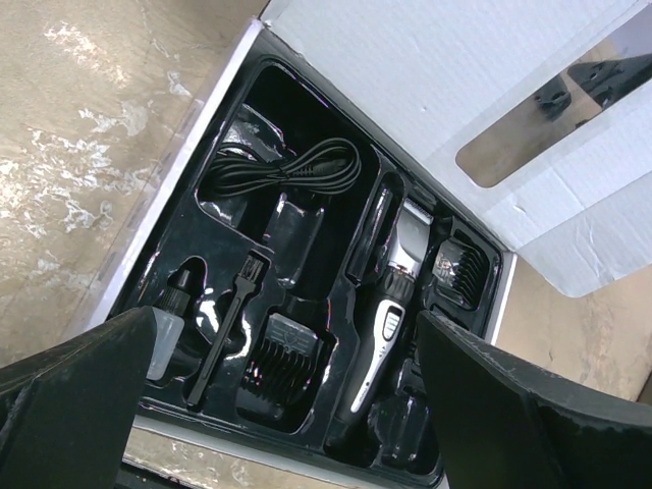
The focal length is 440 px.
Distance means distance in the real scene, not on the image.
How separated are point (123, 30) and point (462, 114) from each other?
0.206 m

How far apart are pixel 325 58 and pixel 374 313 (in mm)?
158

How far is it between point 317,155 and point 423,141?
69 millimetres

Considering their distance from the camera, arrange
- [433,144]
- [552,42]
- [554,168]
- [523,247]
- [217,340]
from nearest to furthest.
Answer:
[217,340] < [552,42] < [433,144] < [554,168] < [523,247]

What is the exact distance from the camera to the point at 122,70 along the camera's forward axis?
0.244 metres

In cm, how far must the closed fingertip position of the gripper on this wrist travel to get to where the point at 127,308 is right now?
8.5

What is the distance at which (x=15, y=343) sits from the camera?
0.689 ft

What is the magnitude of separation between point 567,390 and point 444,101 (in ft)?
0.709

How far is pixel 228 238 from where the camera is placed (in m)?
0.224

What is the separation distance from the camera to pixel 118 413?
0.377ft

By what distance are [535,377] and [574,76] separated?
23.5 centimetres

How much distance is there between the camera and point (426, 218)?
33.5 cm

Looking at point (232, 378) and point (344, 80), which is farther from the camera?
point (344, 80)

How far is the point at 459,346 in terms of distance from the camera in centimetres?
10.9

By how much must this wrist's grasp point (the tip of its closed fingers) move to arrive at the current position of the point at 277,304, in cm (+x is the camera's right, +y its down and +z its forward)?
(-1.3, 0.8, 9.5)

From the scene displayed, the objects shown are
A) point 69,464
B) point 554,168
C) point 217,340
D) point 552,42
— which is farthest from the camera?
point 554,168

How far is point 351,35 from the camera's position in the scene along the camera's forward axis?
0.236 m

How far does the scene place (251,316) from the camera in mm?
232

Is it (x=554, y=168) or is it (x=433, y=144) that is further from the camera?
(x=554, y=168)

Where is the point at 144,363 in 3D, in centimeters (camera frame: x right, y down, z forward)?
(-5.7, 3.7, 13.5)

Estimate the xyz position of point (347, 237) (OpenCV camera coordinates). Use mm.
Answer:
(14, -4, 279)

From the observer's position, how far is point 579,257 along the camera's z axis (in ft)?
1.117

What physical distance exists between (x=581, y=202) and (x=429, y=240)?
0.384ft

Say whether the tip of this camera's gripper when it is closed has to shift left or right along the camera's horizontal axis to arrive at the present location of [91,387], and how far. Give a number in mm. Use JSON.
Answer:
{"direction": "left", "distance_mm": 41}

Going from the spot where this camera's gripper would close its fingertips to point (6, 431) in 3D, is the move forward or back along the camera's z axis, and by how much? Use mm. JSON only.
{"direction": "back", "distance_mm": 77}

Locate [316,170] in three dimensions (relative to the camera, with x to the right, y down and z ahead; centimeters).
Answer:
(-0.7, -4.8, 28.9)

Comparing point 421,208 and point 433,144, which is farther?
point 421,208
